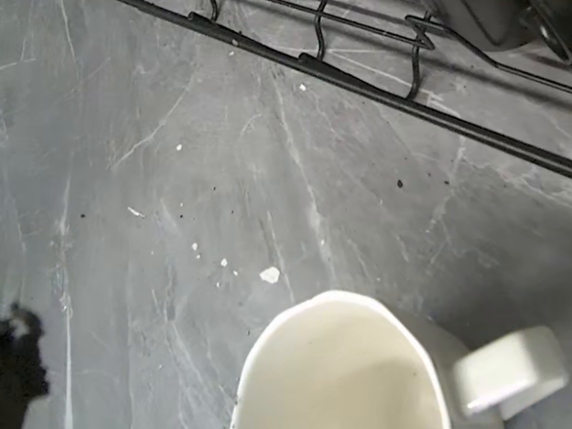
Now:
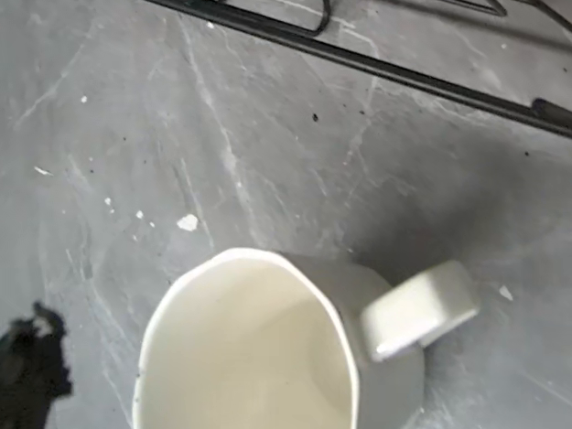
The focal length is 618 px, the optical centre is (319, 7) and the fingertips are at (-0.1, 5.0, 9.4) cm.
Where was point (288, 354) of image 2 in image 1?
[367, 413]
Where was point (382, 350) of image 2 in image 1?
[474, 407]
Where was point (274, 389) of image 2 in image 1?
out of view
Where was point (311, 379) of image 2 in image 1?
out of view
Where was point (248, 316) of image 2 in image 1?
[337, 365]
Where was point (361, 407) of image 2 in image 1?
out of view
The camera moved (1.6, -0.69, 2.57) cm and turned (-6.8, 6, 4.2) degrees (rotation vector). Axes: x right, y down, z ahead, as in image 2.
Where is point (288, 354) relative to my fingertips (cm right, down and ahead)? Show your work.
Same point in image 1: (367, 413)
Lens distortion: small
Corrected for the turn = (367, 413) rotated by (6.8, -6, -4.2) degrees = (326, 312)
Disparity in y = 312 − 354 = -42 px
Pixels from centre = 312 − 7 = 305 px
Depth = (focal length × move down − pixels from centre × move ahead) ÷ disparity = (618 × (-0.69) − 305 × 2.57) ÷ (-42) = (-426.42 − 783.85) ÷ (-42) = -1210.27 ÷ (-42) = 28.8 cm
Right of the camera ≈ -1.5 cm
Down from the camera ≈ 15.2 cm
Offset = (right, down, depth) − fingertips = (-1.5, 15.2, 28.8) − (-0.1, 5.0, 9.4) = (-1.4, 10.2, 19.4) cm
Between the fingers? no
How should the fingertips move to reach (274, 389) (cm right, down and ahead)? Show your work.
Same point in image 1: out of view, so can't triangulate
Depth ≈ 27.3 cm
Right of the camera ≈ -2.1 cm
Down from the camera ≈ 15.9 cm
Offset = (right, down, depth) − fingertips = (-2.1, 15.9, 27.3) − (-0.1, 5.0, 9.4) = (-2.0, 10.9, 17.9) cm
Between the fingers? no
